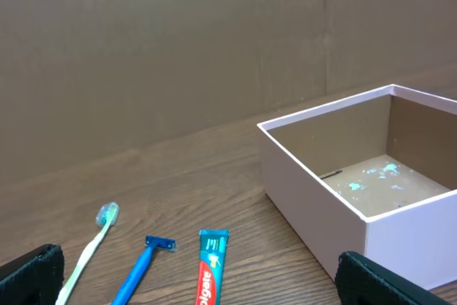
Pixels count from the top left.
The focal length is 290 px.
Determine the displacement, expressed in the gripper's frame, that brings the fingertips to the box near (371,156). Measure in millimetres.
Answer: Right 244 mm; down 100 mm; forward 295 mm.
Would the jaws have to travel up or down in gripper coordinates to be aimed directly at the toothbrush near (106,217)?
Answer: Down.
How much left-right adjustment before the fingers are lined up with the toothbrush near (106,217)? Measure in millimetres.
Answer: Left 133 mm.
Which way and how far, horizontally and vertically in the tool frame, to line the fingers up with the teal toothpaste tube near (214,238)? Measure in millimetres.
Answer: Right 18 mm; down 155 mm.
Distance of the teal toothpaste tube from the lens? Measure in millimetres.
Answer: About 332 mm.
